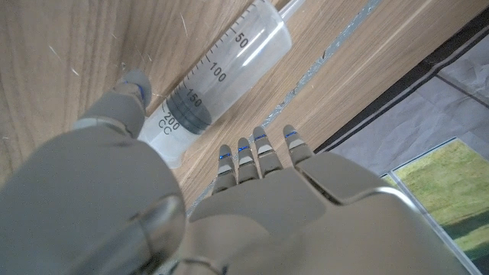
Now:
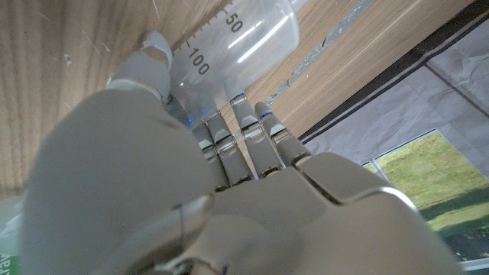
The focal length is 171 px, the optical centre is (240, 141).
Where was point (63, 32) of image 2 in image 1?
[124, 46]
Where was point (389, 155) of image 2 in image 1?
[408, 166]
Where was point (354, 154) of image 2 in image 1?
[371, 166]
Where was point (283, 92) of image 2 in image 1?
[291, 101]
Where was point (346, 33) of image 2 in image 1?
[344, 46]
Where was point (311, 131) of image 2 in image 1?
[325, 145]
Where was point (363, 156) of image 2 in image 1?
[380, 168]
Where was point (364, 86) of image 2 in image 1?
[376, 99]
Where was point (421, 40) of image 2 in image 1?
[429, 54]
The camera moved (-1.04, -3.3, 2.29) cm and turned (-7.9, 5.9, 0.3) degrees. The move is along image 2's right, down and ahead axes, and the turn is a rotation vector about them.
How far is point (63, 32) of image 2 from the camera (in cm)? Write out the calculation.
Same point in image 1: (124, 46)
Lens distortion: small, but non-square pixels can throw off triangulation
Estimated depth ≈ 9.7 cm
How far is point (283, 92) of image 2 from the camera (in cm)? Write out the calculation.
Same point in image 1: (291, 101)
Lens distortion: small
Without the rotation = (291, 101) rotated by (7.9, -5.9, -0.3) degrees = (274, 76)
Parallax in y = 76 - 92 = -16 px
Pixels from centre = 76 - 141 = -65 px
Depth = (focal length · move down - pixels from centre · move ahead) / parallax = (171 · (-3.3) - (-65) · 2.29) / (-16) = (-564.3 - (-148.85)) / (-16) = -415.45 / (-16) = 26.0 cm
